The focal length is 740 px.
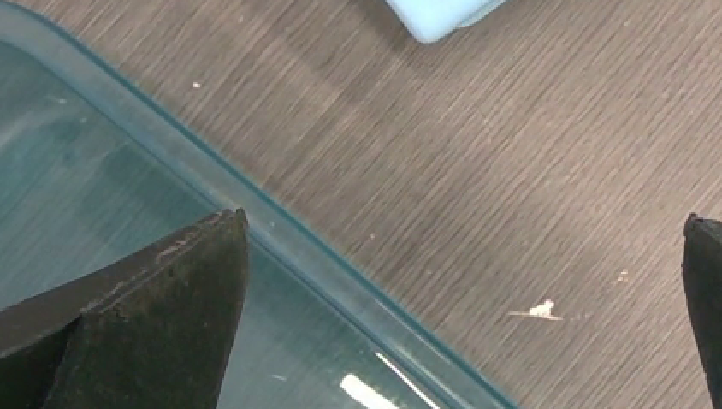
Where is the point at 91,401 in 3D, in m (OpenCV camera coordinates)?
(-0.032, 0.023, 0.097)

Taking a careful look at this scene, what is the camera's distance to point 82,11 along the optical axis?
1.192 ft

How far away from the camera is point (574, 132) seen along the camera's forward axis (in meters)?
0.319

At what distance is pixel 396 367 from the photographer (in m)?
0.322

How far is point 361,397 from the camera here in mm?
339

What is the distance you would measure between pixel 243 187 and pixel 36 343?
0.188 metres

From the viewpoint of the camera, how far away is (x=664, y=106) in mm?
311

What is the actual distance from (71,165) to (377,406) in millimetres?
179

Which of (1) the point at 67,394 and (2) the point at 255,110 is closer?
(1) the point at 67,394

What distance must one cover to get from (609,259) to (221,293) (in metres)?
0.222

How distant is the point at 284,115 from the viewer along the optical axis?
1.132ft

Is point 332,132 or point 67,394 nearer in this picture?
point 67,394

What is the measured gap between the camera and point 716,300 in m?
0.123

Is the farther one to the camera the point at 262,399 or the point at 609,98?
the point at 262,399

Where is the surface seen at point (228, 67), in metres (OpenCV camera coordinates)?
(-0.060, -0.064, 0.350)

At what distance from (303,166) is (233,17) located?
7.7 cm

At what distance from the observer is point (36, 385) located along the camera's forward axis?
8.6cm

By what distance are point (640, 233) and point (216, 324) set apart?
9.05 inches

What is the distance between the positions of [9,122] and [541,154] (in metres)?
0.248

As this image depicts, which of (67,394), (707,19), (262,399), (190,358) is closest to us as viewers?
(67,394)

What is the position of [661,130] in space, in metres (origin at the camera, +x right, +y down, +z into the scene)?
(0.133, -0.032, 0.312)

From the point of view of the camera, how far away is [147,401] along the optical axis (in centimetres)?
11.2

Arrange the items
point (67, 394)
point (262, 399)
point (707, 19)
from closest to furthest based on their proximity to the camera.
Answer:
point (67, 394), point (707, 19), point (262, 399)
